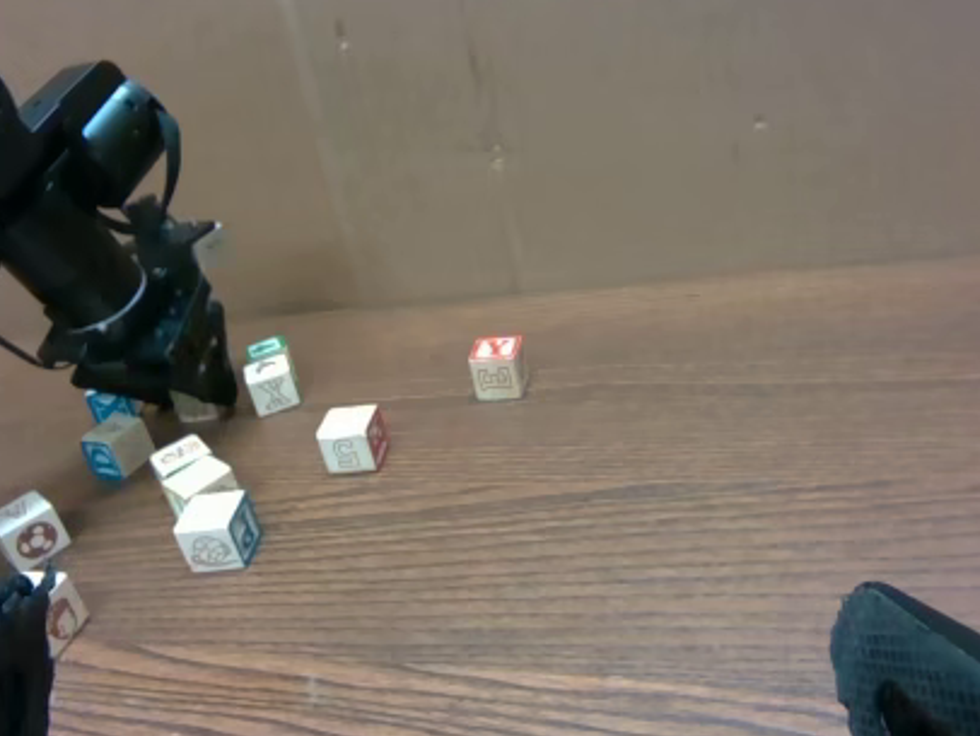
Question: Am I right that the small pale cube @ (218, 532) is wider than 9.9 cm? (Y/N)
Answer: N.

Question: Tell me: the small pale cube @ (218, 532) or the hammer-print cube @ (498, 368), which is nearer the camera?
Answer: The small pale cube is the nearer one.

